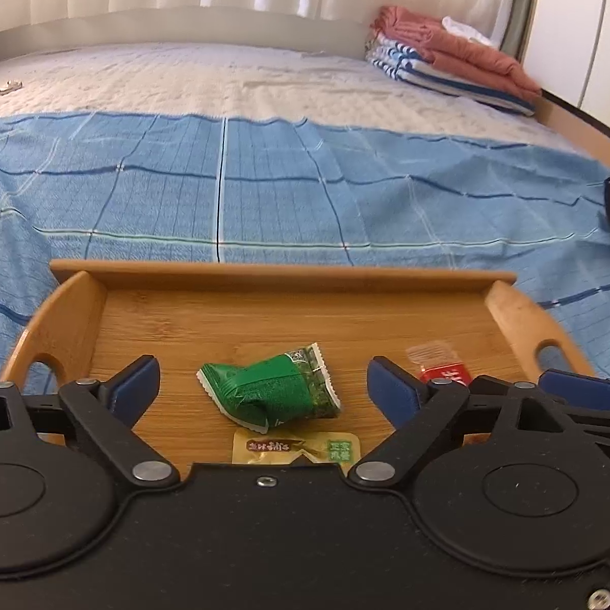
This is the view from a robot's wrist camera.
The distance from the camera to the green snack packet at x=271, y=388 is 0.18 metres.
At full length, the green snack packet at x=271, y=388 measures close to 0.06 metres.
